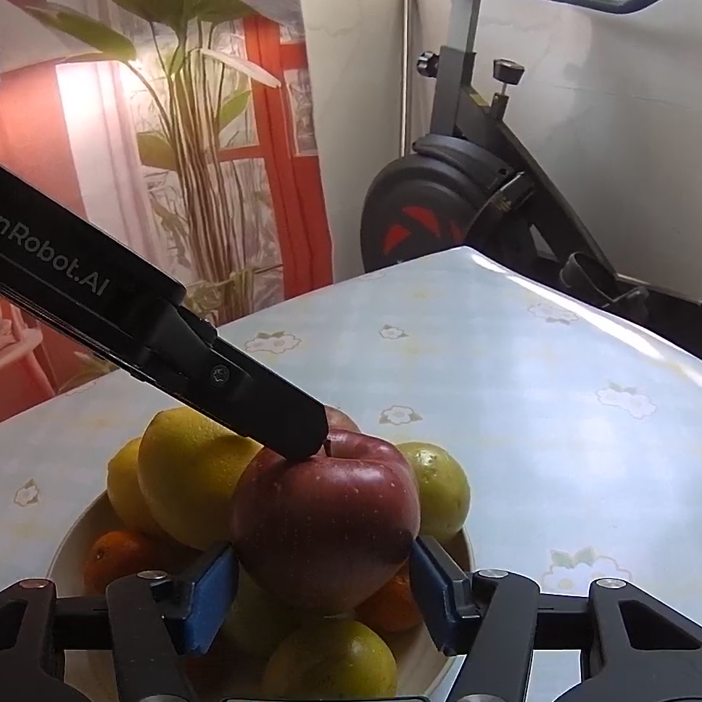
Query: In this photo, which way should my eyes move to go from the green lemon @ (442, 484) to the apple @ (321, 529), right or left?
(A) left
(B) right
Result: (A) left
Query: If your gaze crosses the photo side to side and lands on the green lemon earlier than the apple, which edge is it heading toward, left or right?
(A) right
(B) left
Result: (B) left
